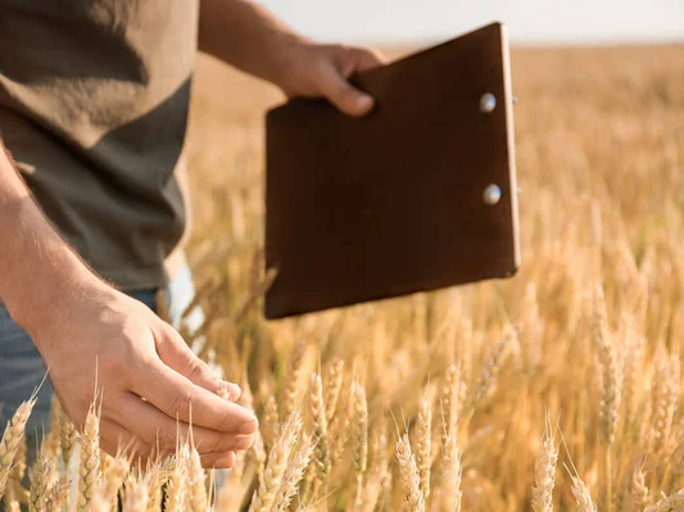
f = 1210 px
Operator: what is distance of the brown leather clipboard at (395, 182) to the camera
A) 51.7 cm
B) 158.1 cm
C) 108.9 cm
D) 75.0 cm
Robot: C) 108.9 cm
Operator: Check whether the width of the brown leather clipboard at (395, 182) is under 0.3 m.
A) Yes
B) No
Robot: A) Yes
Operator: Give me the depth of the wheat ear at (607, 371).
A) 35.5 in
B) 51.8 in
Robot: A) 35.5 in
